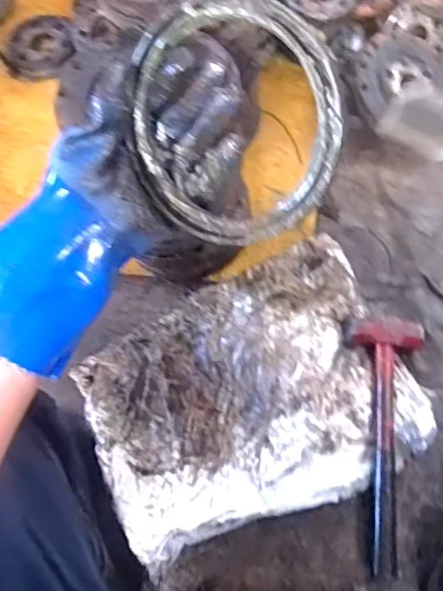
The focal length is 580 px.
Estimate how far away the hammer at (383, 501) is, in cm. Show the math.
Edge pixels: (383, 317), (383, 581)
Real size parallel to the image plane ≈ 35.4 cm
Apparent size = 581 − 317 = 264 px
Depth = focal length × real size / apparent size = 580 × 35.4 / 264 = 77.8 cm
